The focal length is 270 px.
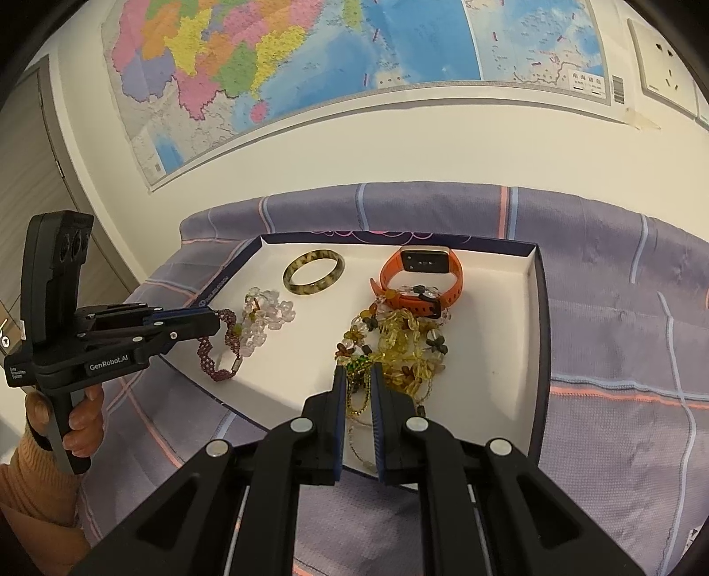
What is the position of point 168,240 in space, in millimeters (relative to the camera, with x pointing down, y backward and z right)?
(-202, -675, -576)

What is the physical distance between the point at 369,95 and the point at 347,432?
0.307 m

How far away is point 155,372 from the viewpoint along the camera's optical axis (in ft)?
0.750

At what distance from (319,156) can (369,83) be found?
0.390ft

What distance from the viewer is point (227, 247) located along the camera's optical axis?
1.233 ft

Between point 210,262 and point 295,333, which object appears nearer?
point 295,333

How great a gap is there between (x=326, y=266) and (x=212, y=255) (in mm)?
226

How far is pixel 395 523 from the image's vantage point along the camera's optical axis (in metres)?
0.105

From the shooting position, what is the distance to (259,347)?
217 mm

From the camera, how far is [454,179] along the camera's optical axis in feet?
0.839

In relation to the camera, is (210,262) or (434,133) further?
(210,262)

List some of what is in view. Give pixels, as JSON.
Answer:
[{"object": "thin green-and-gold bead strand", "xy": [360, 390]}]

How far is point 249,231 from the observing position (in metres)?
0.421

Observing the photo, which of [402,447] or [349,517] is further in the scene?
[349,517]

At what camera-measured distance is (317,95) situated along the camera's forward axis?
0.240 metres

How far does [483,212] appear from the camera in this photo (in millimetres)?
244

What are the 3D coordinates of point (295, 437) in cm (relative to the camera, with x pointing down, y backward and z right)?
(3.9, -7.1, -1.8)

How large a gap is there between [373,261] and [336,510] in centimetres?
20.7
